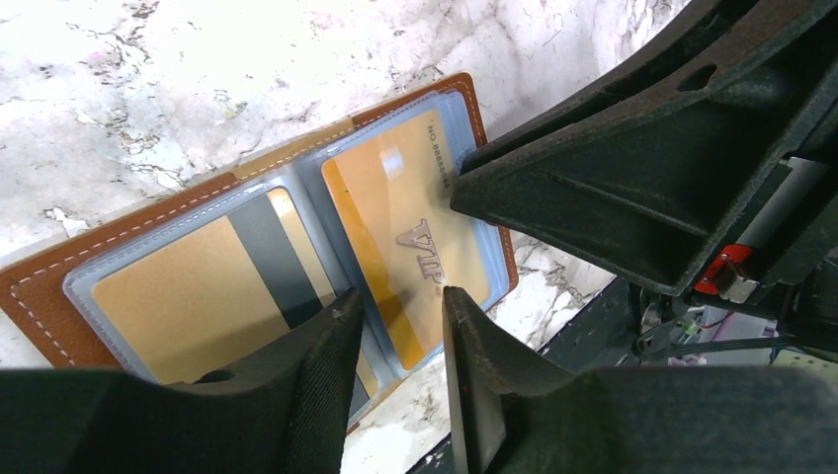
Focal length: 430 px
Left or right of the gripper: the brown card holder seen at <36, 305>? Left.
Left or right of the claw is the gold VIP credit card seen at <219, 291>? Left.
